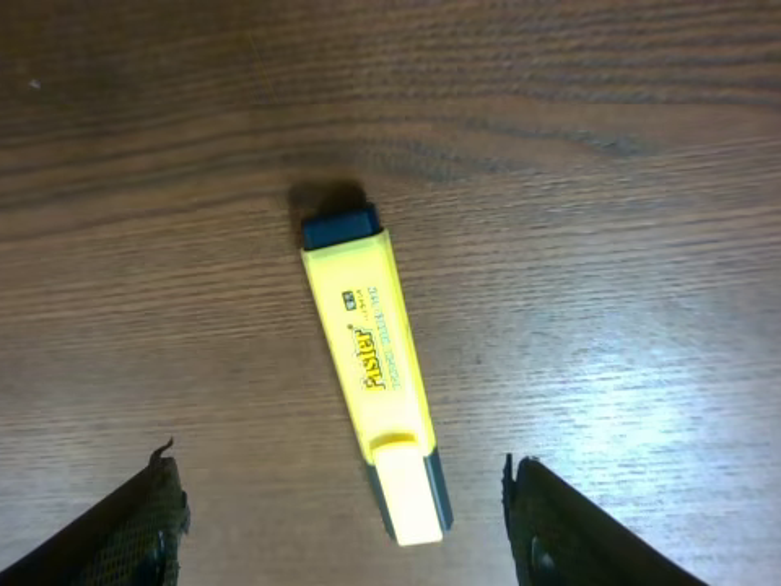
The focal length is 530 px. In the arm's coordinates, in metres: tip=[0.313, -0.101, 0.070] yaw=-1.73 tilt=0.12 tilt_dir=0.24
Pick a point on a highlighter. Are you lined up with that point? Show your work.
Highlighter: pixel (373, 349)
Spot straight below the gripper: (359, 339)
Gap right in the image ≈ 0.005 m
Gap up in the image ≈ -0.003 m
Image right, in the arm's axes = (cos(yaw), sin(yaw)) = (cos(-1.73), sin(-1.73)) = (-0.159, -0.987)
Image up, in the arm's axes = (-sin(yaw), cos(yaw)) = (0.987, -0.159)
Move = gap right × image right + gap up × image up = 0.005 × (-0.159, -0.987) + (-0.003) × (0.987, -0.159) = (-0.004, -0.004) m
Target = tip + move = (0.313, -0.101) + (-0.004, -0.004) = (0.309, -0.105) m
Distance to move = √((-0.004)² + (-0.004)²) = 0.006 m
Lined up (within 0.02 m)? 0.006 < 0.02, so yes
